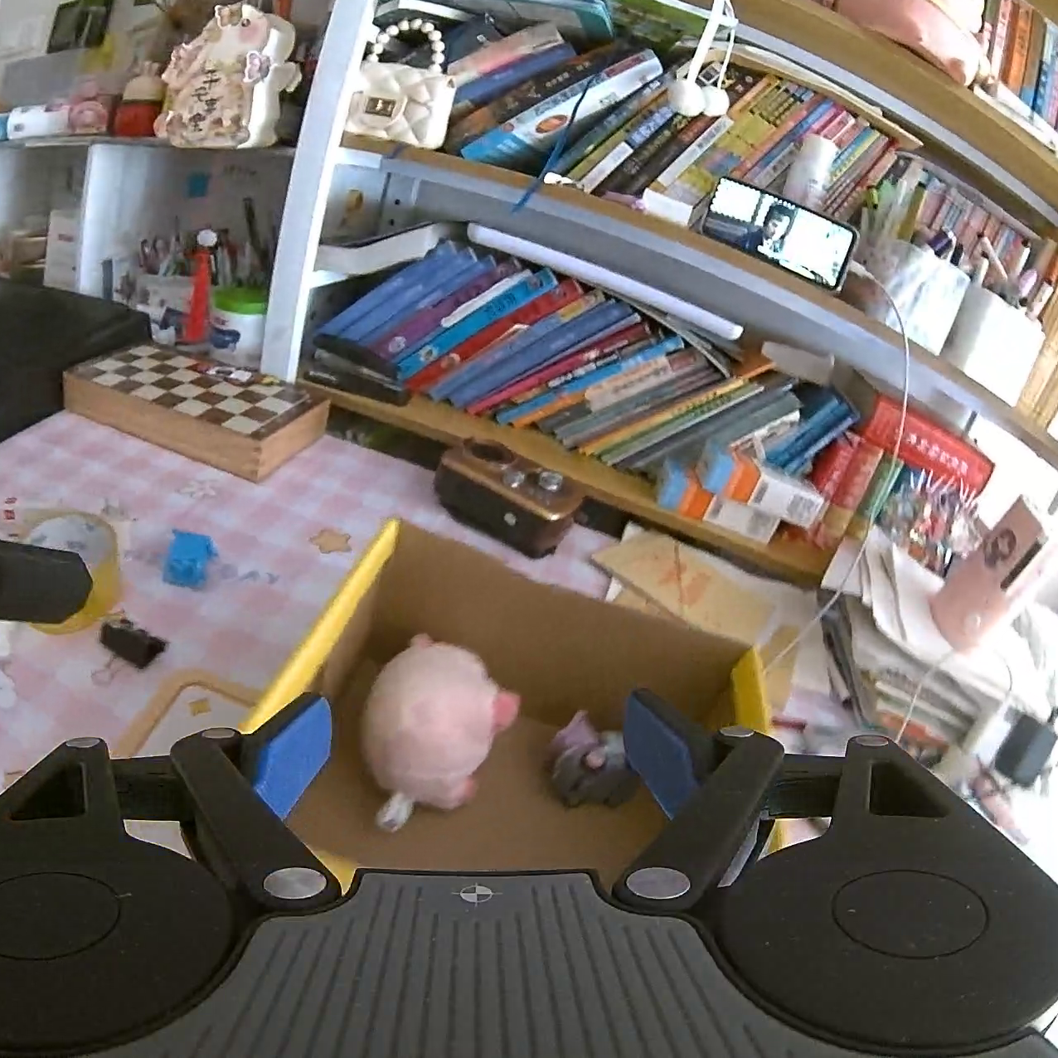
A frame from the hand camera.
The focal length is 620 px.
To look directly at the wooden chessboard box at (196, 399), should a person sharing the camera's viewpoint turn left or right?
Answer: left
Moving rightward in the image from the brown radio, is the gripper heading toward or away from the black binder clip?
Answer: away from
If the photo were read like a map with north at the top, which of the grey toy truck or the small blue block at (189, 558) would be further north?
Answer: the small blue block
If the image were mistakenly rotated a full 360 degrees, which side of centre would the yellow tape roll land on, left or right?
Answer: left
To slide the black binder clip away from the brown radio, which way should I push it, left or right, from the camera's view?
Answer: left
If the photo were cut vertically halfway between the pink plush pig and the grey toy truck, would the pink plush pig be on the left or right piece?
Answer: left
